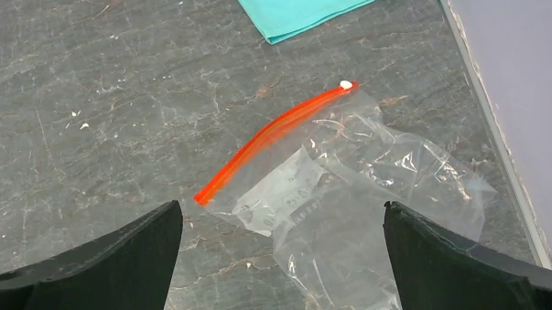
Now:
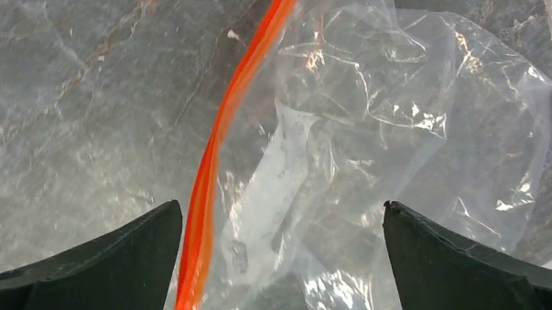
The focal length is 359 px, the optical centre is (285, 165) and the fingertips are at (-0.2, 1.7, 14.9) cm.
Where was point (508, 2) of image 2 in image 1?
[467, 147]
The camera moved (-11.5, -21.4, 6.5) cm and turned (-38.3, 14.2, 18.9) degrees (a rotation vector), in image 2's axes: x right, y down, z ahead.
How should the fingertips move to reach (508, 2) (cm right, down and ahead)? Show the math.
In image 1: (467, 147)
Lens distortion: small
Corrected for the turn = (467, 147) rotated by (38.3, -14.2, -18.9) degrees = (343, -196)
Parallax in y = -196 - 2 = -198 px
Pixels from centre = -196 - 165 = -361 px
Depth = (focal length * move down - pixels from centre * move ahead) / parallax = (359 * (-21.4) - (-361) * 6.5) / (-198) = (-7682.6 - (-2346.5)) / (-198) = -5336.1 / (-198) = 27.0 cm
Right of the camera ≈ 17.1 cm
Down from the camera ≈ -12.5 cm
Offset = (right, down, depth) - fingertips = (17.1, -12.5, 27.0) - (-0.2, 1.7, 14.9) = (17.3, -14.2, 12.1) cm
Between the fingers? no
